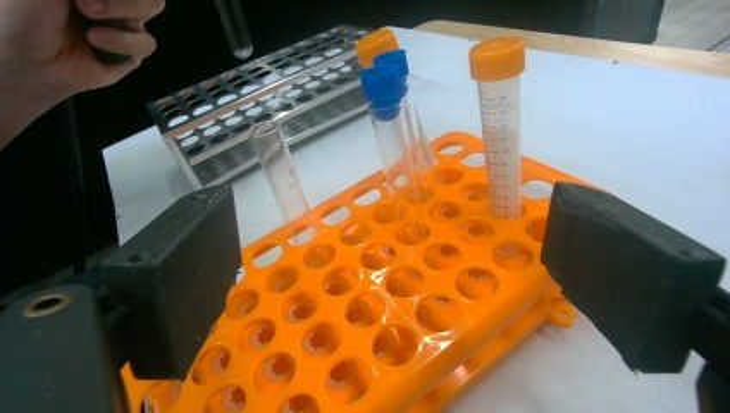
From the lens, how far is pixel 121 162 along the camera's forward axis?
1.529 ft

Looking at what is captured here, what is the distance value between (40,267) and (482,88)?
1.677 metres

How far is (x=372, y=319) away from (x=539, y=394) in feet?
0.272

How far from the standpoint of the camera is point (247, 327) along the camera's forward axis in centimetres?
17.3

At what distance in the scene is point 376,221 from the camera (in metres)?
0.211

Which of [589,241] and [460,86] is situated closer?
[589,241]

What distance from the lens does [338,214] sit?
25.0 cm

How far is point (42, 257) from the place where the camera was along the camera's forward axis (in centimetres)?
129.4

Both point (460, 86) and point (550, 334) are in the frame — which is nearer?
point (550, 334)

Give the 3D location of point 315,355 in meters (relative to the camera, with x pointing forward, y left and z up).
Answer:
(0.158, 0.020, -0.063)

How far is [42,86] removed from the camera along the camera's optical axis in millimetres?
285

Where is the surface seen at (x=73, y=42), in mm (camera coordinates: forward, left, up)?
(278, 218, 124)

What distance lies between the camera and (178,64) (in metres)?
1.035

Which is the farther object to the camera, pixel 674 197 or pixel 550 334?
pixel 674 197

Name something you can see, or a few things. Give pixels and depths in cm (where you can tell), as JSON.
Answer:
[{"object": "open glass tube", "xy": [279, 176]}, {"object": "white worktop", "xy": [620, 129], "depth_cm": 29.7}, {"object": "orange-capped tube", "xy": [500, 129], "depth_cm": 15.9}, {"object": "metal rack", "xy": [259, 104]}, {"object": "orange rack", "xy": [371, 327], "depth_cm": 15.8}]

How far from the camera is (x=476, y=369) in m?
0.163

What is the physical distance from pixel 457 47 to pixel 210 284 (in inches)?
20.32
